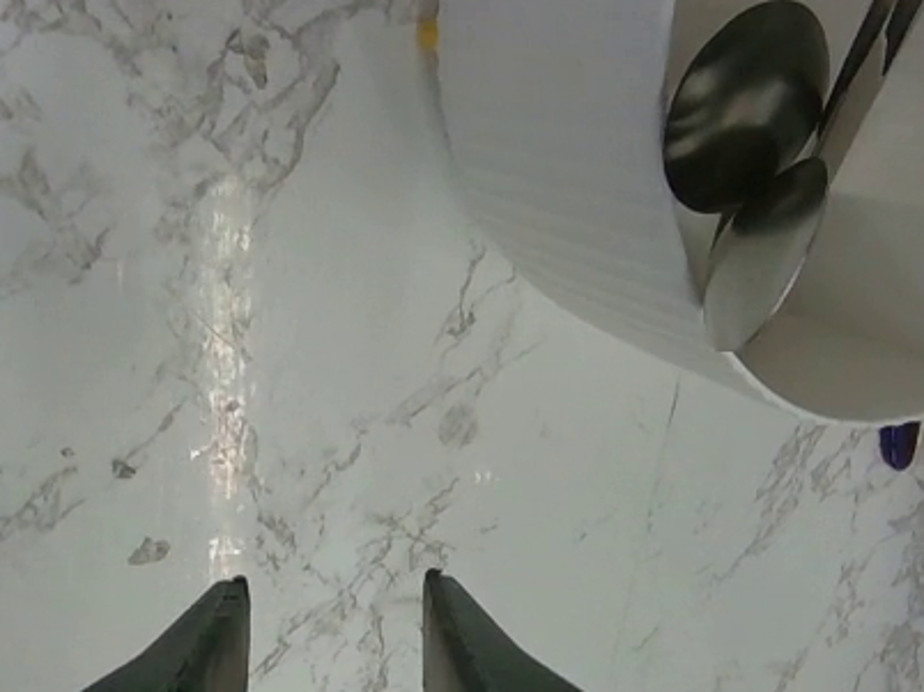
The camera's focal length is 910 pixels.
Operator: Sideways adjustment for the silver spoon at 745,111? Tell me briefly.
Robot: For the silver spoon at 745,111: 6.2 cm to the right.
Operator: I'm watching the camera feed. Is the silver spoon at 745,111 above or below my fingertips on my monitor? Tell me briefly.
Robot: In the frame, the silver spoon at 745,111 is above the fingertips.
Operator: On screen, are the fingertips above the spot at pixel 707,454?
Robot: No.
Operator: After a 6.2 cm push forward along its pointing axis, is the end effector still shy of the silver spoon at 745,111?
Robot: No.
